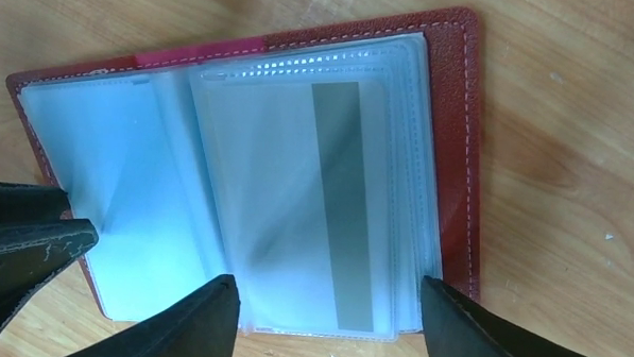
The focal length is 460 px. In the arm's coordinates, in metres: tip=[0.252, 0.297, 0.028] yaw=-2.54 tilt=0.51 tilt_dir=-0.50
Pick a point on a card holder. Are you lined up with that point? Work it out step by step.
Card holder: at (246, 166)
Spot straight below the gripper: (321, 278)
Error right in the image ≈ -0.023 m
Error up in the image ≈ 0.037 m
Image right, in the arm's axes = (cos(yaw), sin(yaw)) = (cos(-2.54), sin(-2.54)) = (-0.824, -0.566)
Image up, in the arm's axes = (-sin(yaw), cos(yaw)) = (0.566, -0.824)
Move = error right · image right + error up · image up = -0.023 · (-0.824, -0.566) + 0.037 · (0.566, -0.824) = (0.040, -0.017) m
Goal = tip + move = (0.252, 0.297) + (0.040, -0.017) = (0.292, 0.280) m
Length of the move = √(0.040² + (-0.017)²) = 0.043 m
Lined up (within 0.02 m)? 0.043 ≥ 0.02, so no
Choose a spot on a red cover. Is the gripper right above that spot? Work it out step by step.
Red cover: at (449, 24)
Spot straight below the gripper: (321, 278)
Error right in the image ≈ 0.036 m
Error up in the image ≈ 0.077 m
Image right, in the arm's axes = (cos(yaw), sin(yaw)) = (cos(-2.54), sin(-2.54)) = (-0.824, -0.566)
Image up, in the arm's axes = (-sin(yaw), cos(yaw)) = (0.566, -0.824)
Move = error right · image right + error up · image up = 0.036 · (-0.824, -0.566) + 0.077 · (0.566, -0.824) = (0.014, -0.084) m
Goal = tip + move = (0.252, 0.297) + (0.014, -0.084) = (0.266, 0.213) m
Length of the move = √(0.014² + (-0.084)²) = 0.085 m
Lined up (within 0.02 m)? 0.085 ≥ 0.02, so no
